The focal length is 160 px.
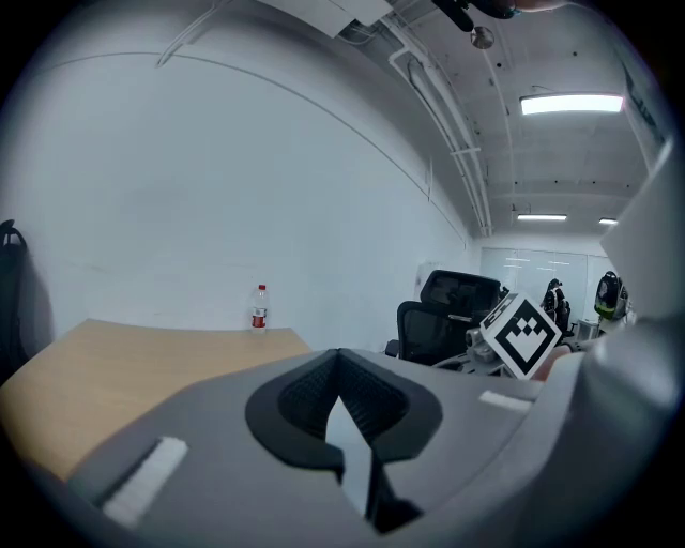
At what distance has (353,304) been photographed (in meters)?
1.11

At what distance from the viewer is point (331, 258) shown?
3.142ft

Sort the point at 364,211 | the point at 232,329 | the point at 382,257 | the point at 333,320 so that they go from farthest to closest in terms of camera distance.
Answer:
the point at 382,257 → the point at 364,211 → the point at 333,320 → the point at 232,329

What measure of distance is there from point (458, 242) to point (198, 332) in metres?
3.98

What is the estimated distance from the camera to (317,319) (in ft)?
3.05

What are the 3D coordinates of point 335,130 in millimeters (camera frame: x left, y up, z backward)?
(36, 962, -882)

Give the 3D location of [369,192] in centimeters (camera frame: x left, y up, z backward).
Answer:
(-21.6, 60.2, -112.6)

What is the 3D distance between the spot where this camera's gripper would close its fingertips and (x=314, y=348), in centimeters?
93.4

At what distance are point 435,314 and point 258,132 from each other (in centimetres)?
119.4

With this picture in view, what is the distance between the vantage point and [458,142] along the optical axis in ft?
4.66

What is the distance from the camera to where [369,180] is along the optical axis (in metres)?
1.11

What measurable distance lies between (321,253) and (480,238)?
562.5 centimetres

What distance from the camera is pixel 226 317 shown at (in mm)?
626

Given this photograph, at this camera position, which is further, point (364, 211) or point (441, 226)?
point (441, 226)

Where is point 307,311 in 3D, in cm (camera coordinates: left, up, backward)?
(18.7, -22.3, -88.7)

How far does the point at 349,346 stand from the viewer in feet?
3.69

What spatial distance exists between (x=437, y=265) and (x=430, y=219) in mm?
698

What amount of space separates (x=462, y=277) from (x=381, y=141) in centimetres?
135.2

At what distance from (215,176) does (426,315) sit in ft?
3.60

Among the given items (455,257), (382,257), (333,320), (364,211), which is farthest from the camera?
(455,257)

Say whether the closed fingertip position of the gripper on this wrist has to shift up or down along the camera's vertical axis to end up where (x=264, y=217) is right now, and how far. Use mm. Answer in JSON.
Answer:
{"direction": "up", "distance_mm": 312}

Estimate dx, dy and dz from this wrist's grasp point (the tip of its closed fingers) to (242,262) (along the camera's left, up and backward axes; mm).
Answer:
(448, 97, -549)

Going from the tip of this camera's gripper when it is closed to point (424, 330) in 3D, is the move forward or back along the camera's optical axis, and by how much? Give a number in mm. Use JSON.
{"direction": "forward", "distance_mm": 544}

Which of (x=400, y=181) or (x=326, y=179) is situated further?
(x=400, y=181)

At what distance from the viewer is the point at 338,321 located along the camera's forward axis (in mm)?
1037

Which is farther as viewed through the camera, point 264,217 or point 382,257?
point 382,257

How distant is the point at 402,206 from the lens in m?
1.42
